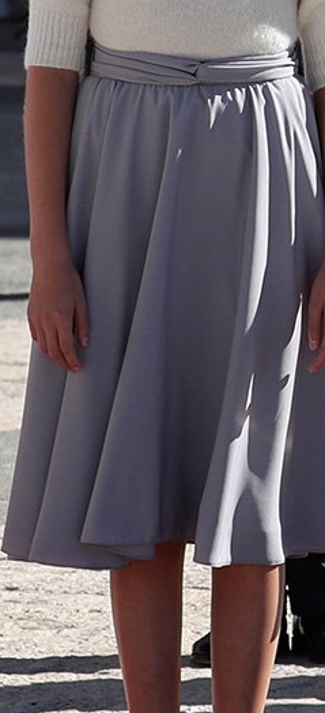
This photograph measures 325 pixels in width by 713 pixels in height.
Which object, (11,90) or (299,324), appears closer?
(299,324)

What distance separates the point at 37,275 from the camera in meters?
7.63

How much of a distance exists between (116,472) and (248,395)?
0.21m

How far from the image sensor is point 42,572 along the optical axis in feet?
37.2

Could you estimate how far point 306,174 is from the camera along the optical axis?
7.66 m

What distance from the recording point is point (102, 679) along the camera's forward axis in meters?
9.77

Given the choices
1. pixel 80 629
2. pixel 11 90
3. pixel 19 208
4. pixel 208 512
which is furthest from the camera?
pixel 11 90

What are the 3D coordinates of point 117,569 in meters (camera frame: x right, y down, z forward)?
(-0.06, 0.27, 7.62)

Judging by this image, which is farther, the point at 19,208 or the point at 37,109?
the point at 19,208

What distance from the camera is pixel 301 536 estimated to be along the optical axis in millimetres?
7705

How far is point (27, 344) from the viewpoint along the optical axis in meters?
15.8

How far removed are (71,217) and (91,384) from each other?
24 cm

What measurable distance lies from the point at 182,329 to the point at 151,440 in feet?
0.53

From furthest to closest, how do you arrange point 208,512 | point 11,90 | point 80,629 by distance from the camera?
point 11,90, point 80,629, point 208,512

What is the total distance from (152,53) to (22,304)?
990 centimetres

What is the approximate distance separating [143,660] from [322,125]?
2.43ft

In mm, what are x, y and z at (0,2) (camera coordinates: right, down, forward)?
(-1161, -2540, 43032)

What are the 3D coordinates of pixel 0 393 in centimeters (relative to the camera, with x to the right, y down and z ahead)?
(-39, 9, 1457)

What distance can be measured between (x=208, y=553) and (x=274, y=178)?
20.1 inches

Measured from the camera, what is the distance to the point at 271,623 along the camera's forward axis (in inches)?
302

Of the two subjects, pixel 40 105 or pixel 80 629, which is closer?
pixel 40 105

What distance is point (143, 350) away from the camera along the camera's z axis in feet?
24.5

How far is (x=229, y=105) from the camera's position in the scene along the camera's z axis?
7592 mm
